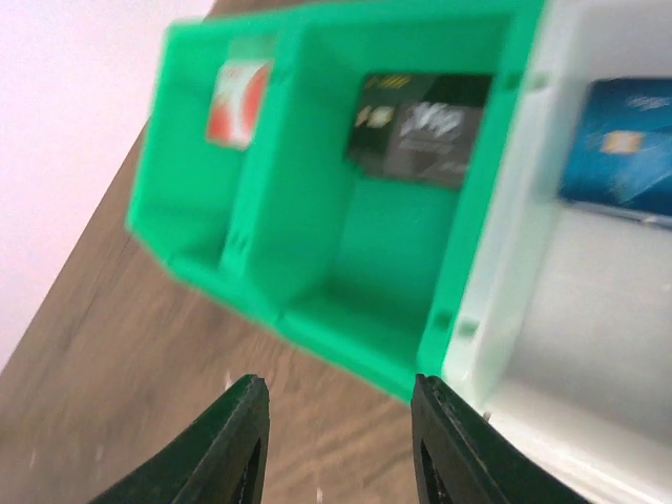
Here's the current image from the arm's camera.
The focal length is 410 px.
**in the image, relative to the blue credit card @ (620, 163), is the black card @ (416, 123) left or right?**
Left

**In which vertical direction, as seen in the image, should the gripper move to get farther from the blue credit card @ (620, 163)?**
Down

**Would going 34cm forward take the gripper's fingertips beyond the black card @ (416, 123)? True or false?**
True

